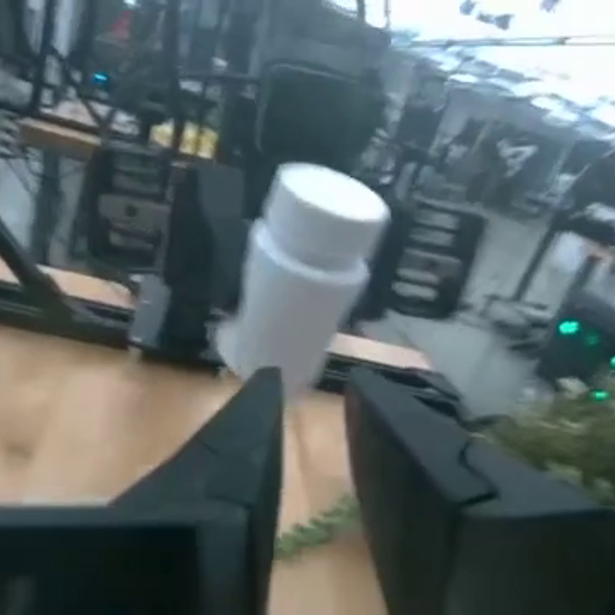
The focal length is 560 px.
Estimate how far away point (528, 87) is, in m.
4.262
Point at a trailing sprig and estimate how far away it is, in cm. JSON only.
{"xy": [308, 535], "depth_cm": 44.7}
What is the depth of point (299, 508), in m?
0.487
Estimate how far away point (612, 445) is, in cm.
32.5
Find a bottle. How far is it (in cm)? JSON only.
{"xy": [315, 233], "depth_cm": 15.9}
